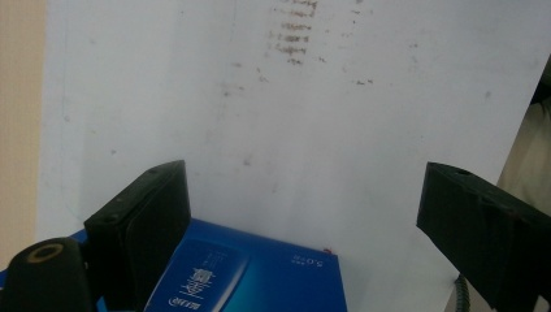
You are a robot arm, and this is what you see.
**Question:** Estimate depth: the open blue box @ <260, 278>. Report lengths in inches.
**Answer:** 9.6 in

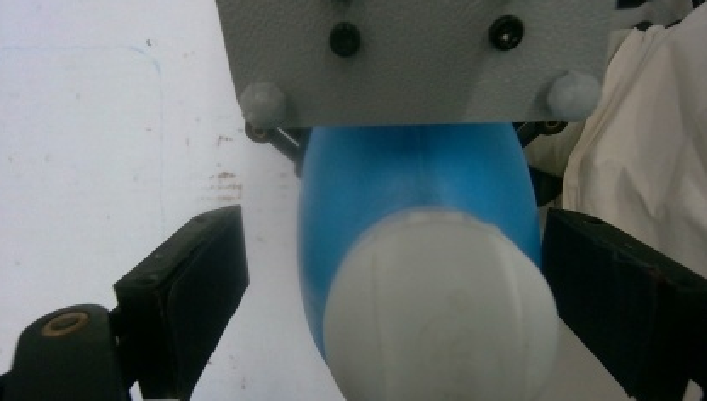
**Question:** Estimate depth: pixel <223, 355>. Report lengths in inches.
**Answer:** 13.7 in

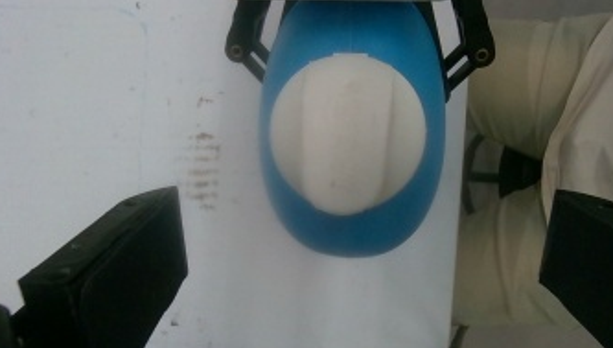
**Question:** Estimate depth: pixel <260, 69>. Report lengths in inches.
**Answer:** 6.8 in

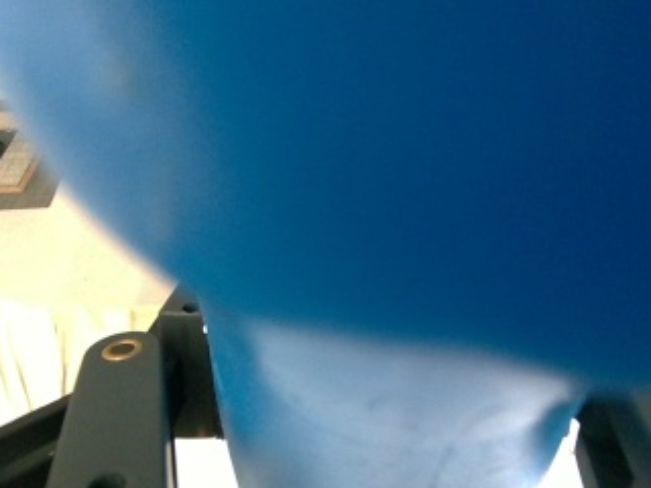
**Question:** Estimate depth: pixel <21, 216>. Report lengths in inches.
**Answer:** 47.5 in

